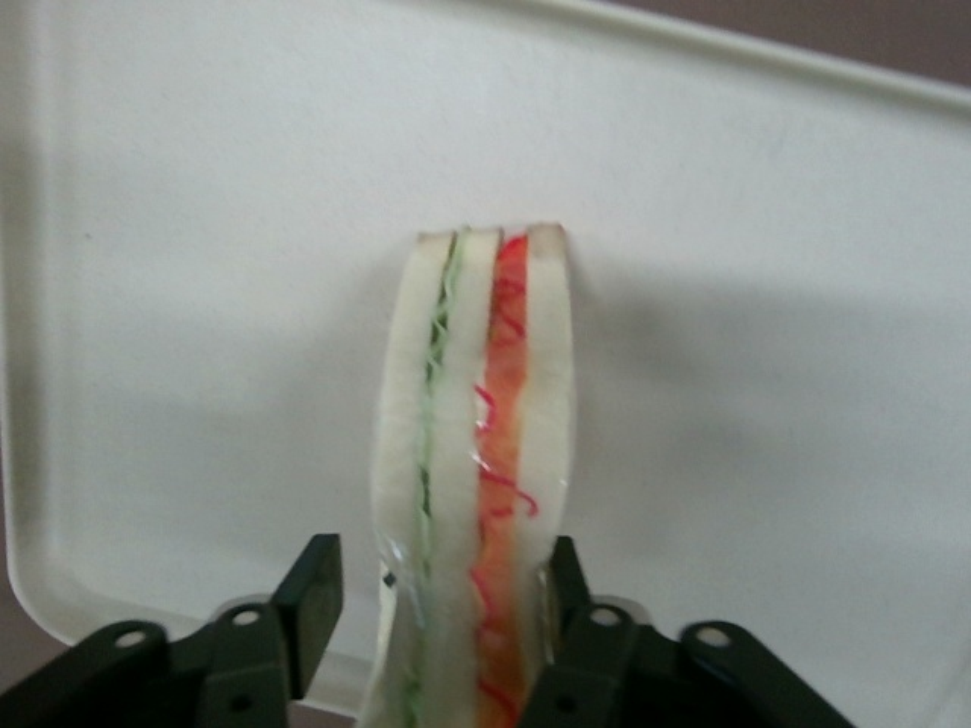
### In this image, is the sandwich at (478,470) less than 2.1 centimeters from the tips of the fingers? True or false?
false

